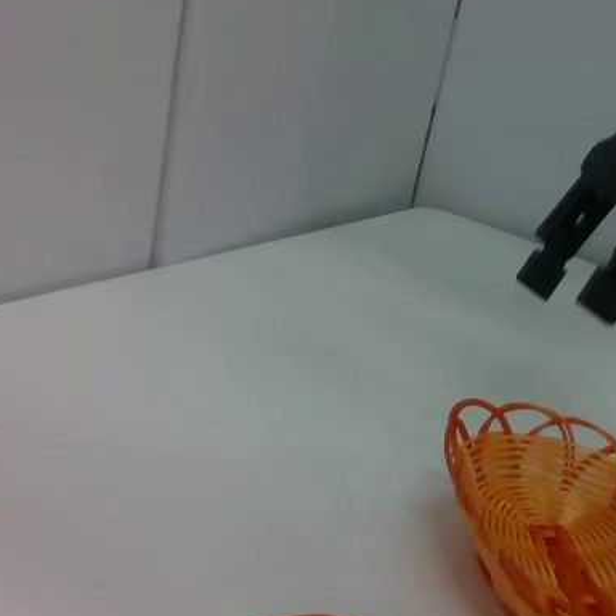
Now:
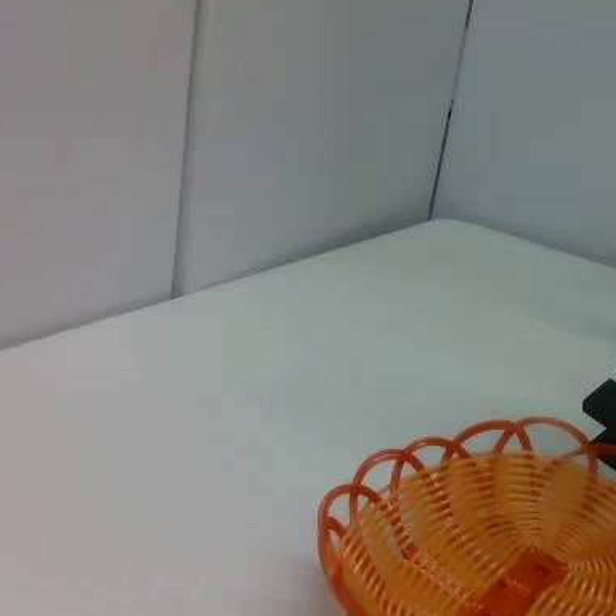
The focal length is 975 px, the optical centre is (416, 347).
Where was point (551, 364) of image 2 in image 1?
[521, 352]
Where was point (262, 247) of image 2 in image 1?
[242, 225]
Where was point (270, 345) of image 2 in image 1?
[245, 319]
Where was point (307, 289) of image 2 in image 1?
[285, 268]
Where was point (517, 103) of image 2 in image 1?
[502, 98]
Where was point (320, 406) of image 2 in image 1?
[290, 379]
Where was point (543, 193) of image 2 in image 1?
[524, 188]
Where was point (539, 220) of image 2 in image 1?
[519, 215]
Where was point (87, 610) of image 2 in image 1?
[48, 556]
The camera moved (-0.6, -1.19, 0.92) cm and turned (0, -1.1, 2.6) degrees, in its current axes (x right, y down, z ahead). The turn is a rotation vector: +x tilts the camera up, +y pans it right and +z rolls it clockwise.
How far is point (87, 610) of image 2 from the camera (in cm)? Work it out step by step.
In image 1: (48, 556)
Lens distortion: small
Without the rotation = (48, 556) rotated by (0, 1.1, -2.6) degrees = (79, 570)
Parallax in y = 570 − 610 = -40 px
Pixels from centre = 570 − 347 = 223 px
Depth = (focal length × move down − pixels from centre × move ahead) ÷ parallax = (975 × (-1.19) − 223 × 0.92) ÷ (-40) = (-1160.25 − 205.16) ÷ (-40) = -1365.41 ÷ (-40) = 34.1 cm
